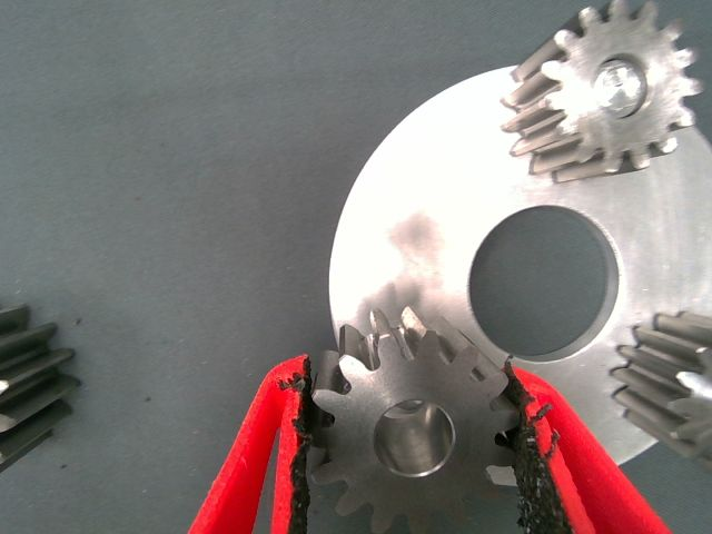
A string stretched from the round steel plate at (423,188) to the smaller gear at (413,436) would measure 0.08 m.
Of the smaller gear at (413,436) and pixel (629,310), the one farther from the camera is pixel (629,310).
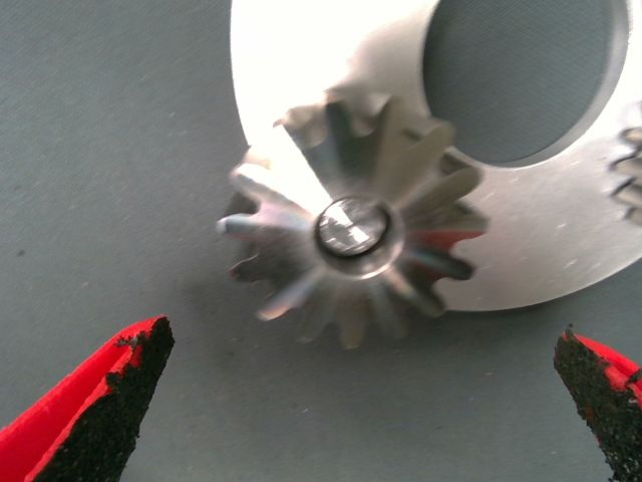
A string stretched from pixel (192,104) to the round plate at (542,242) would measure 0.11 m.
Of the round plate at (542,242) and pixel (146,397), the one farther from the camera is the round plate at (542,242).
